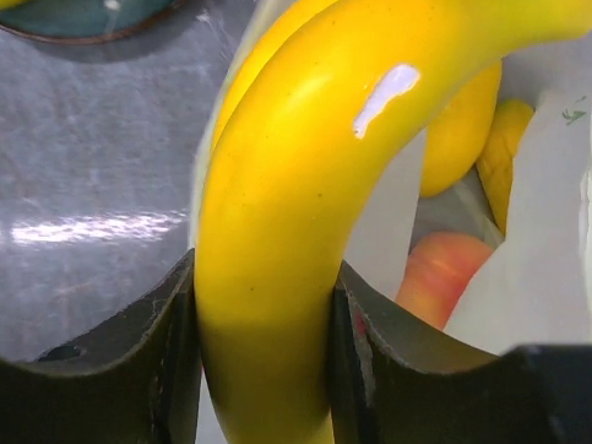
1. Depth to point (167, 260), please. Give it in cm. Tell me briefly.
The distance from the camera to point (167, 260) is 34.2 cm.
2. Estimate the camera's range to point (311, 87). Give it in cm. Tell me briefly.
Measured from the camera, point (311, 87) is 8.9 cm away.
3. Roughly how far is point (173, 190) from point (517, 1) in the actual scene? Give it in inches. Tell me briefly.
Point (173, 190) and point (517, 1) sit about 10.7 in from each other.
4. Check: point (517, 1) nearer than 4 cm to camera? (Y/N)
N.
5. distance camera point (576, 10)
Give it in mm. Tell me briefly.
The z-distance from the camera to point (576, 10) is 102 mm.
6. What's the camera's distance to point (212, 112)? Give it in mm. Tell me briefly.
The z-distance from the camera to point (212, 112) is 330 mm.
